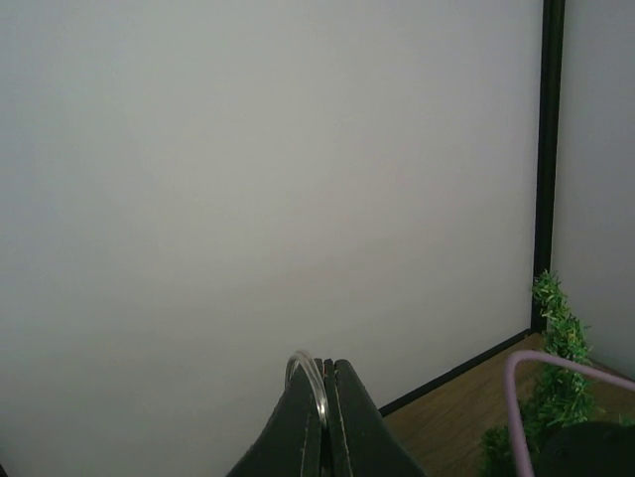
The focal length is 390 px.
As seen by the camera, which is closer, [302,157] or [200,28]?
[200,28]

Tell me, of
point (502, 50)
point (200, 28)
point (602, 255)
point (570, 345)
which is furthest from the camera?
point (602, 255)

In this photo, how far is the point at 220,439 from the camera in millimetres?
750

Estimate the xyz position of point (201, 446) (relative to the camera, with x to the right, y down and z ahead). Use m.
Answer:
(-0.228, 0.390, 0.735)

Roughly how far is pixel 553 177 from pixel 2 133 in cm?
106.7

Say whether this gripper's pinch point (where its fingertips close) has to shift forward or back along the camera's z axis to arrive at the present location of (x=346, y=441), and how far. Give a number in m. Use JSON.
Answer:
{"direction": "back", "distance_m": 0.038}

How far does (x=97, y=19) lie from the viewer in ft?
1.623

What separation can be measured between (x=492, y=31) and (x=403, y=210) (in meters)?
0.399

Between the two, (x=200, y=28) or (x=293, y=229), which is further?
(x=293, y=229)

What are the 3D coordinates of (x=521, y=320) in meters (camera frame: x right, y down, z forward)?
(0.560, 0.220, 1.082)

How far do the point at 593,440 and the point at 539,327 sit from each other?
0.998 metres

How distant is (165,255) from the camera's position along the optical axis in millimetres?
612

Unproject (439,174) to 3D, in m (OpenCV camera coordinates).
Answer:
(0.245, -0.141, 0.811)

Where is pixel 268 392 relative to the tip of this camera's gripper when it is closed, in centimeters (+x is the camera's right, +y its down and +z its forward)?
(-10.6, 26.2, 67.4)

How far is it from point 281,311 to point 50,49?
1.709ft

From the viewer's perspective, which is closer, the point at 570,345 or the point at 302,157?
the point at 570,345

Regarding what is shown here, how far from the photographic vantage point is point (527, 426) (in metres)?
0.395

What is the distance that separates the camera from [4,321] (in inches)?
21.27

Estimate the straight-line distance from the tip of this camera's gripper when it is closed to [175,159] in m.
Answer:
0.556

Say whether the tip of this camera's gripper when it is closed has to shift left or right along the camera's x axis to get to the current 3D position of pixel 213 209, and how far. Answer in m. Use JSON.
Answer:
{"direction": "left", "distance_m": 0.174}

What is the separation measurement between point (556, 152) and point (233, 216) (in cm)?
77.6

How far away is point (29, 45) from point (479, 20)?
29.49 inches

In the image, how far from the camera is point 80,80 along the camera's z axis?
50.4 centimetres

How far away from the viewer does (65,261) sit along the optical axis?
0.553 m

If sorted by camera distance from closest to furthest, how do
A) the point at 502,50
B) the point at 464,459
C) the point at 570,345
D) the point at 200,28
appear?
the point at 570,345 → the point at 200,28 → the point at 464,459 → the point at 502,50

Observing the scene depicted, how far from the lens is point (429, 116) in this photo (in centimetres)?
76.1

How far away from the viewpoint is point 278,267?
705mm
